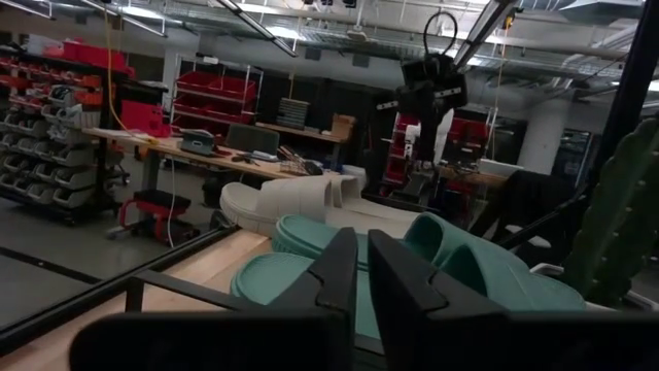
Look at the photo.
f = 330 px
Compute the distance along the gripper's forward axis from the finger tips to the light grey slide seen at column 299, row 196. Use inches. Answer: 9.1 inches.
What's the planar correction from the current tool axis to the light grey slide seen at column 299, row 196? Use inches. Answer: 1.8 inches left and 2.8 inches down.
